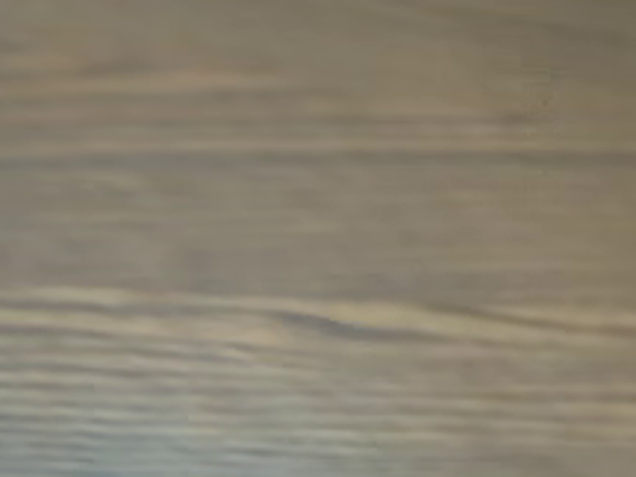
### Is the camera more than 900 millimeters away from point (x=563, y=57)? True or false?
False

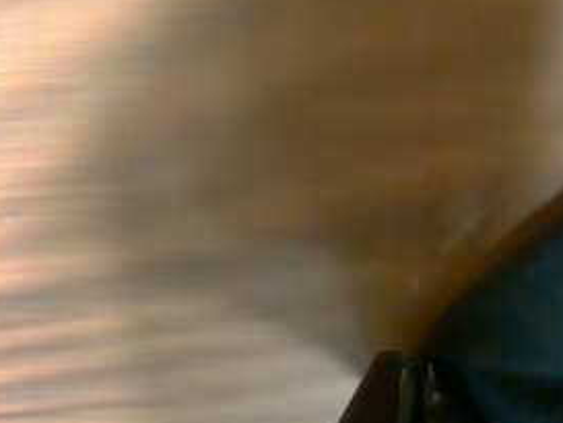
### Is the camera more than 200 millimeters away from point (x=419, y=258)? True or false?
False

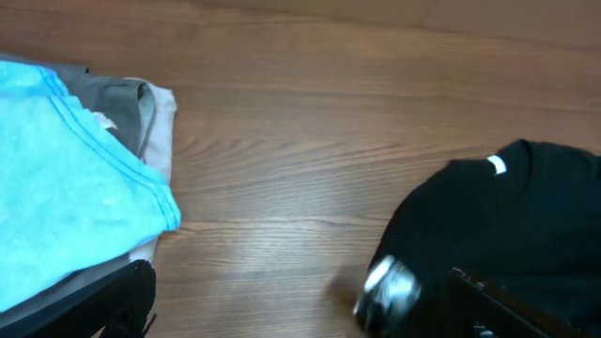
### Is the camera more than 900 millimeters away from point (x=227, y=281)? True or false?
False

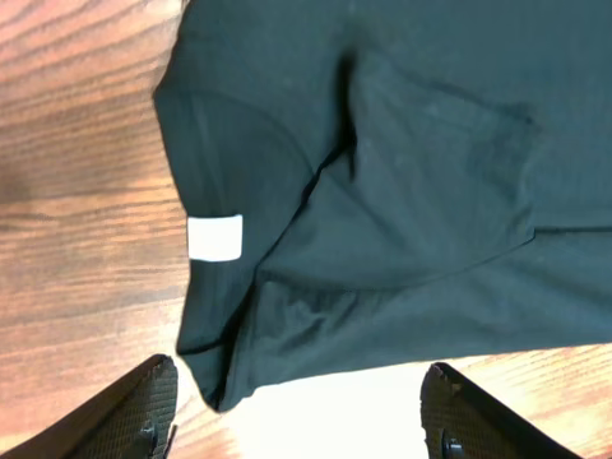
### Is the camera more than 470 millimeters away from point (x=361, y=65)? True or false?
False

